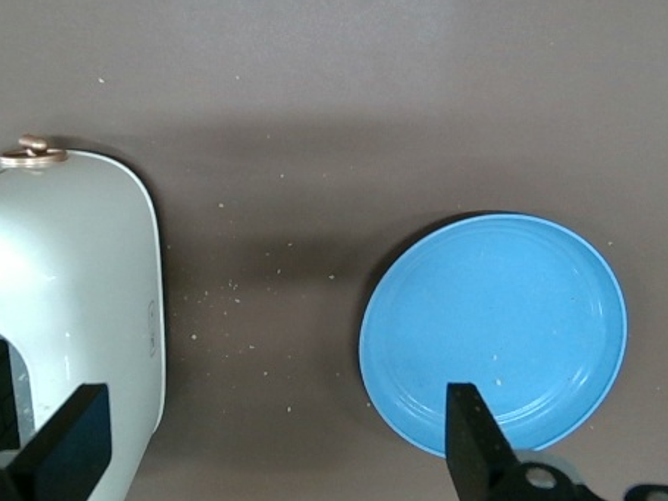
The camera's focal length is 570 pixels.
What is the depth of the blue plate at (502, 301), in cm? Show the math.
True span ≈ 19.8 cm
Edge pixels: (360, 340), (625, 324)
Span in the image = √((625 - 360)² + (340 - 324)²) = 265 px
Depth = focal length × true span / span in the image = 570 × 19.8 / 265 = 42.6 cm
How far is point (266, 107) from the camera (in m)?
0.40
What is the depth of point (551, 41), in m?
0.40
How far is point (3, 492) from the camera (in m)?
0.10
